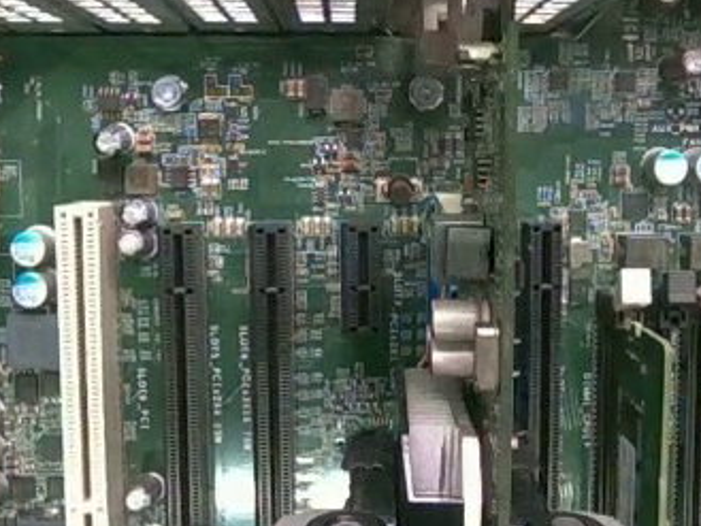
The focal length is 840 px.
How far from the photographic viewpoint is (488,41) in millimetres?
122

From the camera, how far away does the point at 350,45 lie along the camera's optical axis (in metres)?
0.19

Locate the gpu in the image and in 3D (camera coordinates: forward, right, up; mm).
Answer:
(435, 516), at (118, 12, -35)

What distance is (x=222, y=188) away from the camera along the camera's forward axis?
0.19m

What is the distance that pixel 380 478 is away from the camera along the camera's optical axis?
0.13m

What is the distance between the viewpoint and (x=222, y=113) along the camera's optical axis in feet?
0.62

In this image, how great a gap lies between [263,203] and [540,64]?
2.80 inches

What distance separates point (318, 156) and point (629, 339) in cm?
8.0

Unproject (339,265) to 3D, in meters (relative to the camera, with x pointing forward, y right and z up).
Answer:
(0.193, -0.002, 0.000)

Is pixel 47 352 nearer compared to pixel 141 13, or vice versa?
pixel 141 13

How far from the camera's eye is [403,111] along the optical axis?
19.1cm

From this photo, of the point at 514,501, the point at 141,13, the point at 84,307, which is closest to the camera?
the point at 514,501

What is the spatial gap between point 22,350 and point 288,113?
0.08m

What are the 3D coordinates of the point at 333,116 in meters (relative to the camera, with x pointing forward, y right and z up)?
(0.189, -0.004, 0.033)

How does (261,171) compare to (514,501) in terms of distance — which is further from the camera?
(261,171)

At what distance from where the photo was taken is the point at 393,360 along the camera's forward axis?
197mm

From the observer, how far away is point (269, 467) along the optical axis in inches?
7.83

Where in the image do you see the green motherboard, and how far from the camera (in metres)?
(352, 169), 0.192 metres
